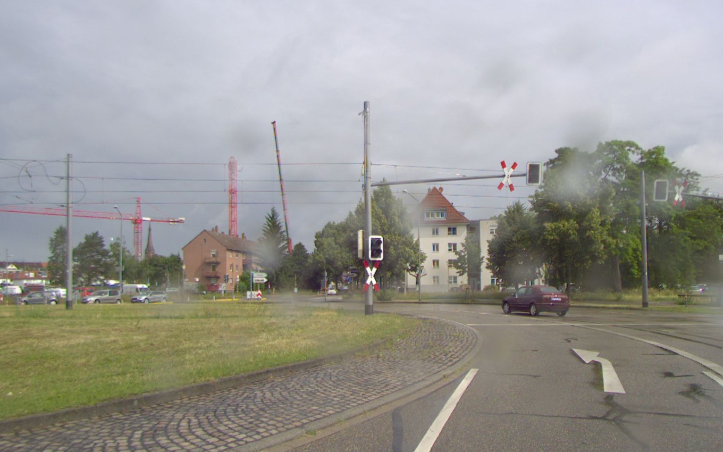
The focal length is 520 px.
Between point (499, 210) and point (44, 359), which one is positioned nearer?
point (44, 359)

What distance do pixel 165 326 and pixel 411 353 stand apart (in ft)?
22.6

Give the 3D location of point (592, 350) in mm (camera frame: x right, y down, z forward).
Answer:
(4652, 2412, 10371)

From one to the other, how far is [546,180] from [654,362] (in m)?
33.5

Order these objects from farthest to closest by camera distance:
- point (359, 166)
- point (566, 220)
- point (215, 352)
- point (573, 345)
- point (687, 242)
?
point (687, 242), point (566, 220), point (359, 166), point (573, 345), point (215, 352)

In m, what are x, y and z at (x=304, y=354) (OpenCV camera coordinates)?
(-0.92, 2.01, 8.39)

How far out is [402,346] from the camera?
34.0 feet

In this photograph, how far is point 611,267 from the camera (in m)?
48.3

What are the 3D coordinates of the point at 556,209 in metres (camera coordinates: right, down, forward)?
(14.80, -1.15, 39.81)

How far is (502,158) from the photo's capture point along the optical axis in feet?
76.7

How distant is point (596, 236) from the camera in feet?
128

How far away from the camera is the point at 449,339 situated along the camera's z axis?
37.8ft

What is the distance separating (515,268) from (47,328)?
47.1m

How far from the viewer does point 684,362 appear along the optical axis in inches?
361

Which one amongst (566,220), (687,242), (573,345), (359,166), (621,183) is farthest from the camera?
(687,242)

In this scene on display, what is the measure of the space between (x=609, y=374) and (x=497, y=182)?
1611 cm

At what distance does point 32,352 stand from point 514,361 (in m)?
8.20

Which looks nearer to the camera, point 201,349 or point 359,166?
point 201,349

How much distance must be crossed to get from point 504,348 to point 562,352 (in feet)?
3.74

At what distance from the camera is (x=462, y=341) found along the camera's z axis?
1142 cm

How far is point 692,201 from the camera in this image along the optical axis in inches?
2103

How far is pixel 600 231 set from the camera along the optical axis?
3978 centimetres

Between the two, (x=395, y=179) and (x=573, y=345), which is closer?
(x=573, y=345)
